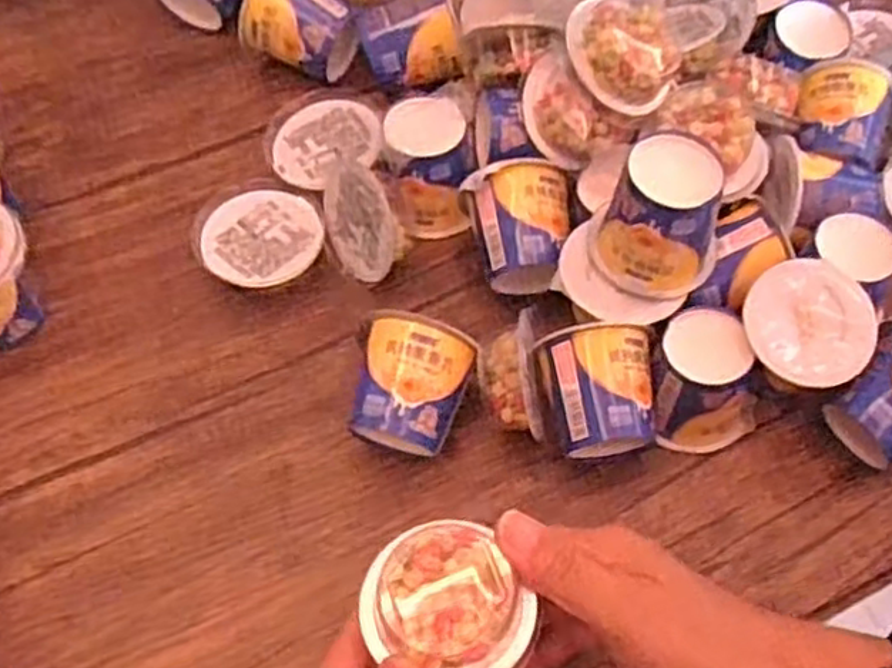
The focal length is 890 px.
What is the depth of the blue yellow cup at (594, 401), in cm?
47.4
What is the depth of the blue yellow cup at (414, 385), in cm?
46.9
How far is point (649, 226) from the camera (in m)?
0.42
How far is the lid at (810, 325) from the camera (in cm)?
46.2
